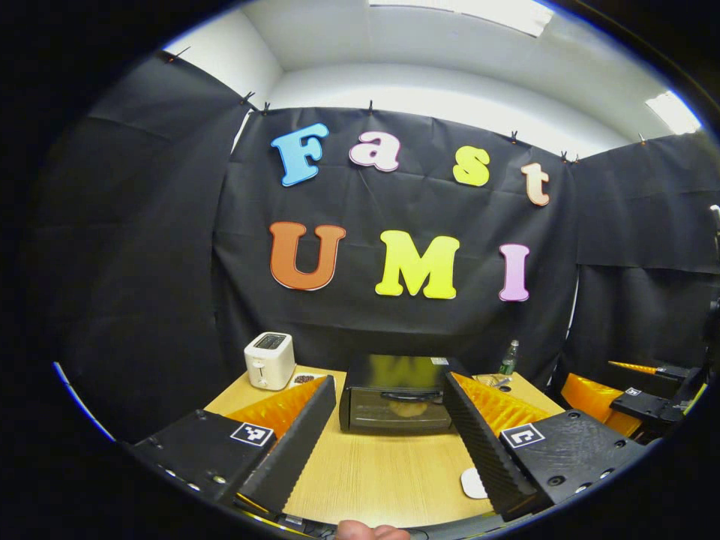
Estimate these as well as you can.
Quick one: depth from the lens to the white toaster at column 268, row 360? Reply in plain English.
60.1 centimeters or so.
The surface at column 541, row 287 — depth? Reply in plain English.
About 87.6 centimeters.
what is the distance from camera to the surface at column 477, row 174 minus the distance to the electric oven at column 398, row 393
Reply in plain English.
The gap is 48.4 centimeters.
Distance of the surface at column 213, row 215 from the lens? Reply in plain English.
The camera is 80.0 centimeters from the surface at column 213, row 215.
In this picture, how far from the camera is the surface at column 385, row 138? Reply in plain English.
The depth is 92.2 centimeters.
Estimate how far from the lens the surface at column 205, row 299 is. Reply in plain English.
The depth is 78.4 centimeters.
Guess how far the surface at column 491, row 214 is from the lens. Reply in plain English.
I'd say 90.7 centimeters.
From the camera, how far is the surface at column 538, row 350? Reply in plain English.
85.4 centimeters or so.
